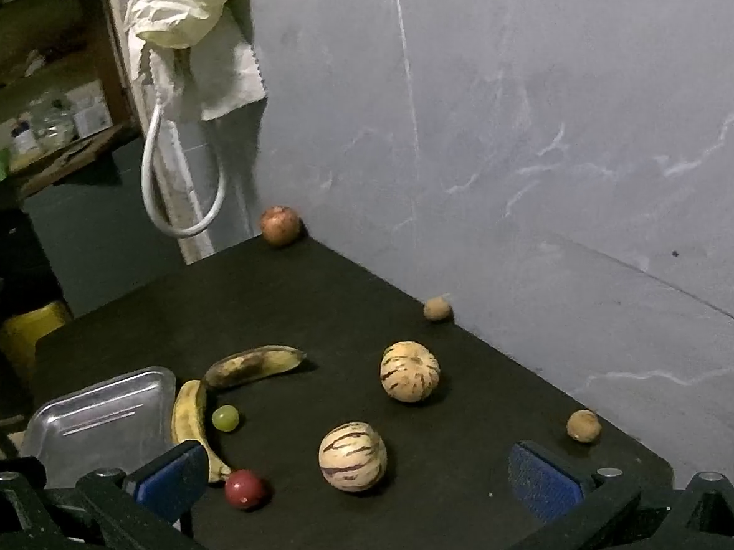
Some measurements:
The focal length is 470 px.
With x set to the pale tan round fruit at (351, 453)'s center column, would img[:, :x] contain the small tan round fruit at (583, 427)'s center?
no
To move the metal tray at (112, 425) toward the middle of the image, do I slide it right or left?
right
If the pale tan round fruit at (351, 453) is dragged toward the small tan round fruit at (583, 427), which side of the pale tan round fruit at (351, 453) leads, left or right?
right
